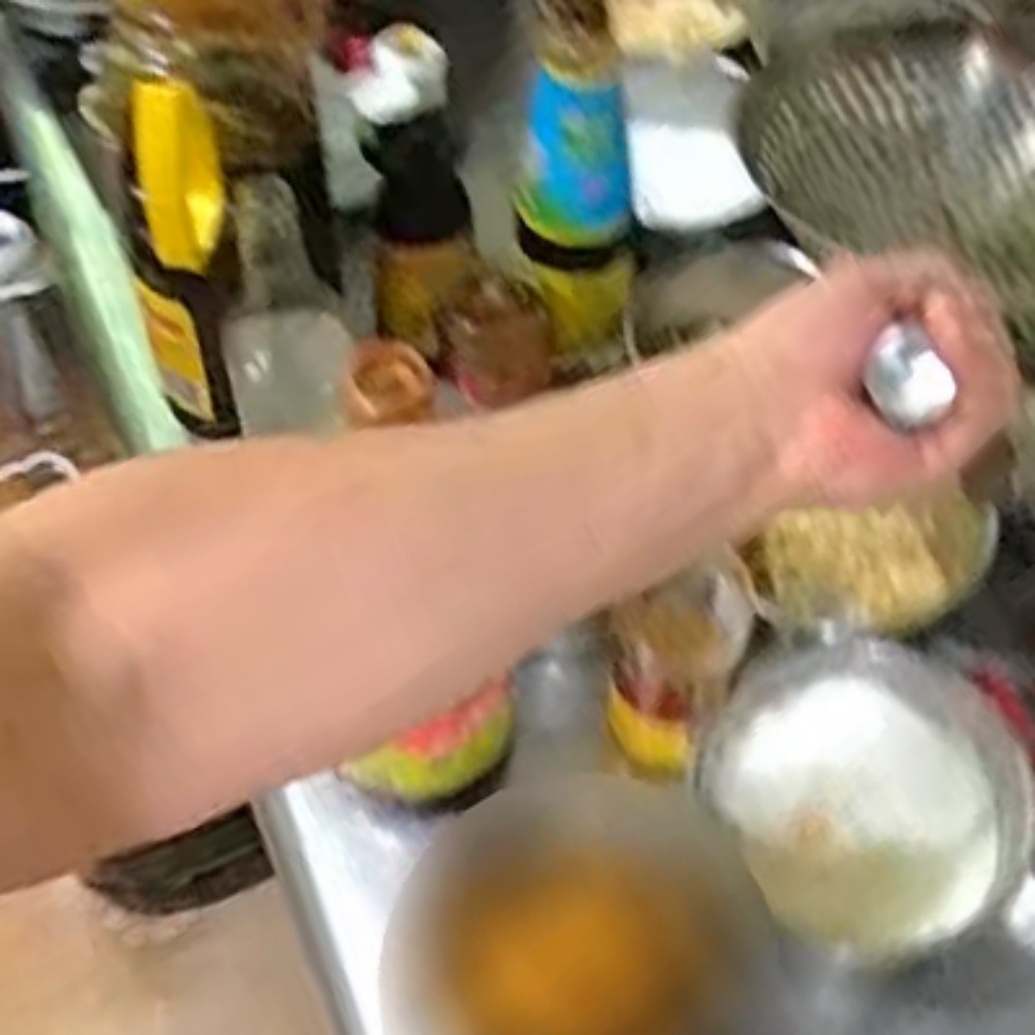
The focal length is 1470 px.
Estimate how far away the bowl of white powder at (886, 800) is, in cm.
70.2
